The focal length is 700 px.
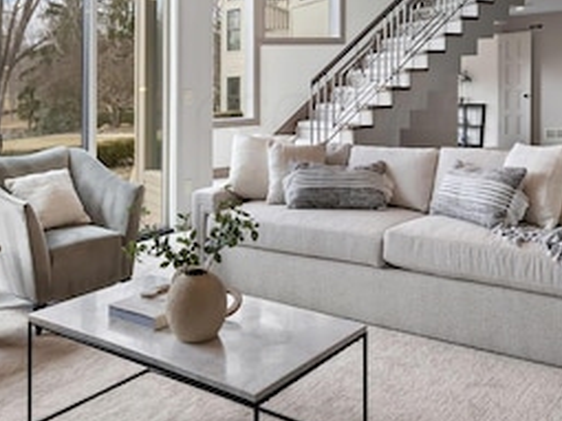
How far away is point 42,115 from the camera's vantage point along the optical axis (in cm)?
508

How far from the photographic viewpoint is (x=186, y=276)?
2.45 metres

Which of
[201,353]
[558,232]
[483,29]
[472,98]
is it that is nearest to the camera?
[201,353]

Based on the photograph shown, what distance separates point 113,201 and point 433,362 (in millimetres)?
2052

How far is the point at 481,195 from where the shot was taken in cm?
347

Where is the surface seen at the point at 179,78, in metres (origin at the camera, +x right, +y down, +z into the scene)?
(-0.85, -1.13, 5.93)

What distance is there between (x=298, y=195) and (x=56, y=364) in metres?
1.53

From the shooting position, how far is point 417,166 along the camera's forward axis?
13.2ft

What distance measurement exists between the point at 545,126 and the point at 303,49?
4424 mm

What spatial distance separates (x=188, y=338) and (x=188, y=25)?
13.4 feet

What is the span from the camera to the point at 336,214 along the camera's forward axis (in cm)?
390

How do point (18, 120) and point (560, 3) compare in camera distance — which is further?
point (560, 3)

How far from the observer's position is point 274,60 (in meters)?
9.55

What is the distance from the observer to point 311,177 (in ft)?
13.4

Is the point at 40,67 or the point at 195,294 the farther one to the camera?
the point at 40,67

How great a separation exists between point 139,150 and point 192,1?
53.7 inches

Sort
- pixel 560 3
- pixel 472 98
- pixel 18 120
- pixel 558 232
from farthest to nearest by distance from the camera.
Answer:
1. pixel 472 98
2. pixel 560 3
3. pixel 18 120
4. pixel 558 232

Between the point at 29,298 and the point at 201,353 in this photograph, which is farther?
the point at 29,298

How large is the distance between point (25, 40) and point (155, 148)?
4.77ft

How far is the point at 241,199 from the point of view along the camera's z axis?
447cm

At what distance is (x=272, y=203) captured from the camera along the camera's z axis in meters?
4.27

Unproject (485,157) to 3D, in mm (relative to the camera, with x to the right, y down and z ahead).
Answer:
(1128, -293, 3766)

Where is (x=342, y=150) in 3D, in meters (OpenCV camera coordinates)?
(0.39, -0.38, 4.35)
